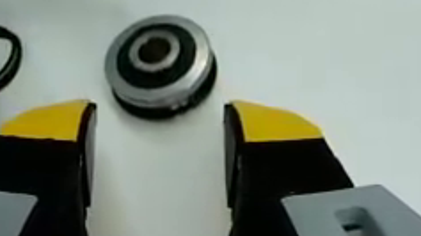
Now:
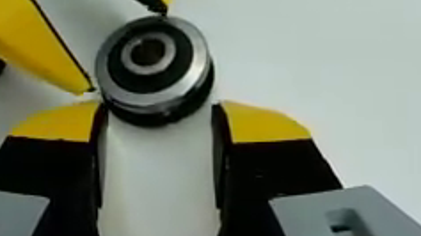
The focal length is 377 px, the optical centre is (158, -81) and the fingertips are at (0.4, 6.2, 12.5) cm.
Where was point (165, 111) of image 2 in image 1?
[171, 105]
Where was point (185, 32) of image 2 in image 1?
[188, 30]
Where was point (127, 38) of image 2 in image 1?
[134, 37]
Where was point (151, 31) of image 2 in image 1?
[157, 29]
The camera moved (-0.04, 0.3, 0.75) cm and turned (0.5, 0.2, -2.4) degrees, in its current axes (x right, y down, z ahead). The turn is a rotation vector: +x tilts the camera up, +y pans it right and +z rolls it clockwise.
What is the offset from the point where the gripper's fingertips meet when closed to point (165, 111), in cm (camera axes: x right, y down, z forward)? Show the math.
In image 1: (171, 105)
Lens distortion: too large to triangulate
Depth by eye ~ 11.7 cm
Right of the camera ~ 0.3 cm
Down from the camera ~ 6.6 cm
From the fingertips = (right, down, depth) - fingertips = (0.3, 6.6, 11.7) - (0.4, 6.2, 12.5) = (-0.1, 0.4, -0.8) cm
If I closed now, would that point be between the fingertips? yes
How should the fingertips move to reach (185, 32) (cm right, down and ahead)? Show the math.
In image 1: (188, 30)
Lens distortion: small
Corrected for the turn = (188, 30) rotated by (-0.5, -0.2, 2.4) degrees = (182, 35)
Disparity in x = 182 - 185 = -3 px, too small to triangulate
Depth by eye ~ 13.2 cm
Right of the camera ~ 1.0 cm
Down from the camera ~ 4.1 cm
From the fingertips = (right, down, depth) - fingertips = (1.0, 4.1, 13.2) - (0.4, 6.2, 12.5) = (0.6, -2.1, 0.7) cm
If I closed now, would that point be between the fingertips? no
